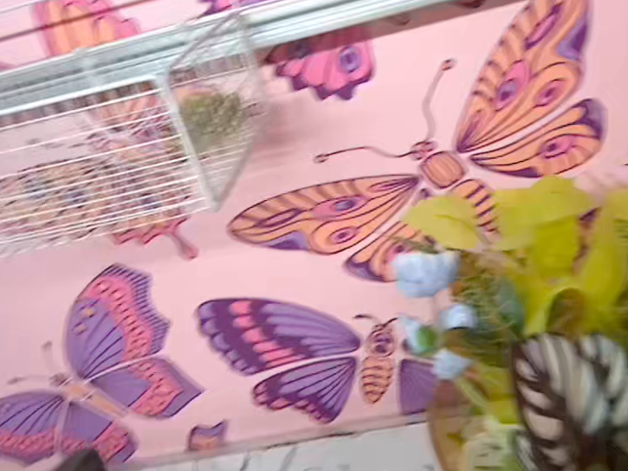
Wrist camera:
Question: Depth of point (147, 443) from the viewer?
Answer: Point (147, 443) sits about 724 millimetres away.

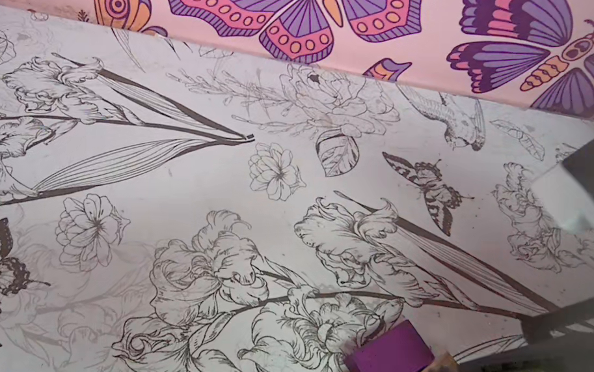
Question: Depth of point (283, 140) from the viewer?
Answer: Point (283, 140) sits about 451 millimetres away.

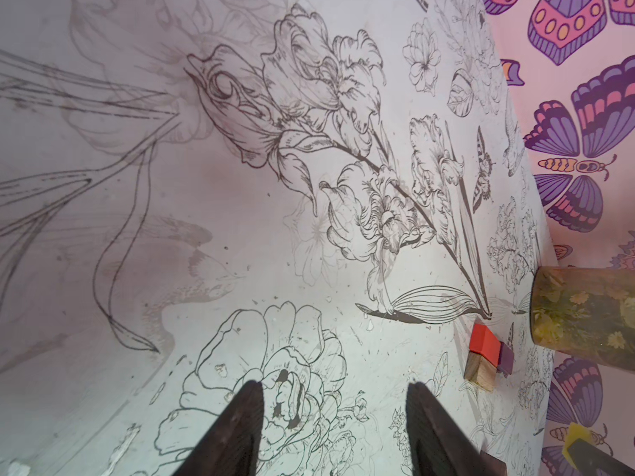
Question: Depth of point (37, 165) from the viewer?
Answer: Point (37, 165) sits about 100 millimetres away.

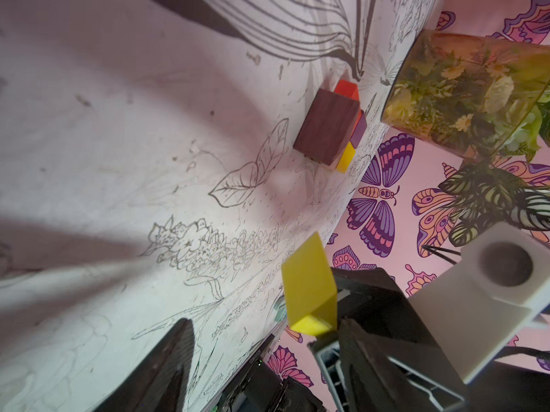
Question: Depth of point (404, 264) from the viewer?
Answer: Point (404, 264) sits about 658 millimetres away.

